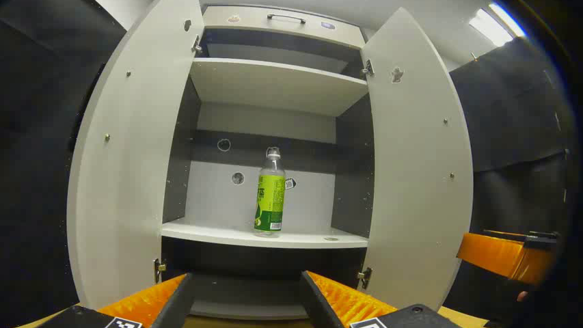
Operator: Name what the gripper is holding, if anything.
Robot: Nothing.
Operator: Along the viewing direction, how far away is the green label at pixel 269,193? Tell me briefly.
Robot: Its depth is about 44.2 centimetres.
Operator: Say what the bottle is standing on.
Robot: A white cabinet shelf.
Operator: Is pixel 199,96 further back in the scene than pixel 207,239? Answer yes or no.
Robot: Yes
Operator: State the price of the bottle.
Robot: Can't tell from the photo.
Operator: In this picture, how far from the camera is the drawer handle at pixel 286,18? Tell me briefly.
Robot: That's 51.1 centimetres.
